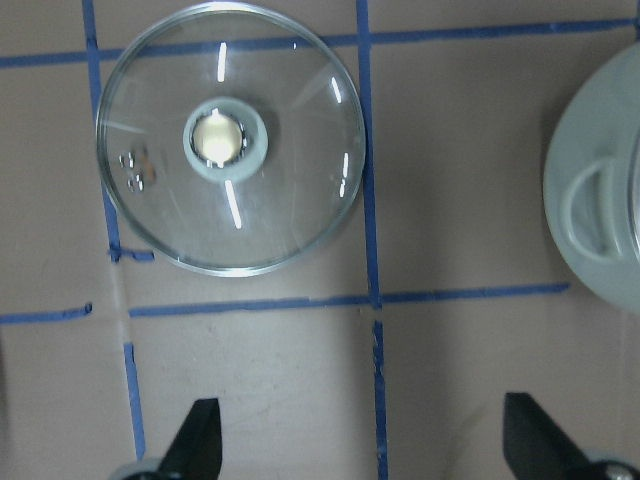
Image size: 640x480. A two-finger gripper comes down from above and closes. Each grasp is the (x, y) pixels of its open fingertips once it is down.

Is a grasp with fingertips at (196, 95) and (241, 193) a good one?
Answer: Yes

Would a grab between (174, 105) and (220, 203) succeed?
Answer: No

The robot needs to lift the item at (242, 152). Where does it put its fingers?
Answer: [[212, 193], [243, 89]]

